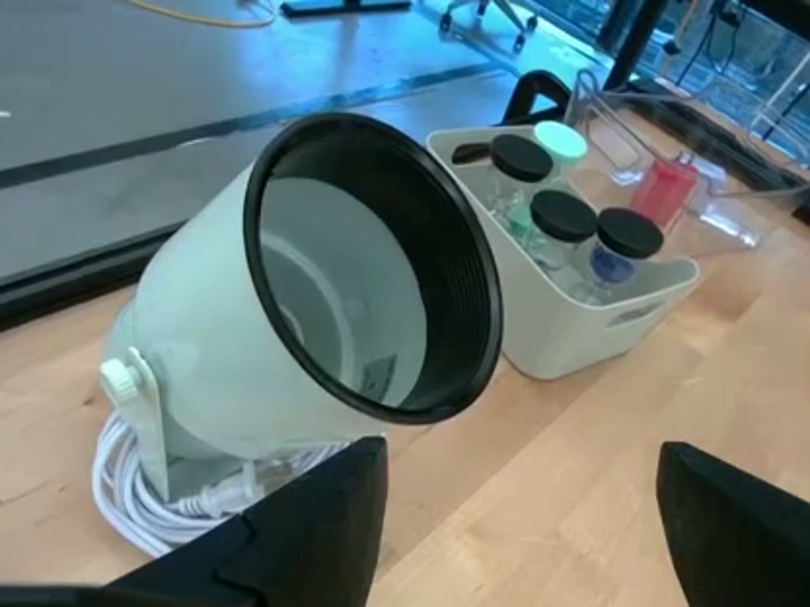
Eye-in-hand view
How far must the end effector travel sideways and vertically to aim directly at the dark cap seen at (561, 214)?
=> Right by 5.3 cm, then up by 0.3 cm.
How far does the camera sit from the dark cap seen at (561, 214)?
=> 40.2 cm.
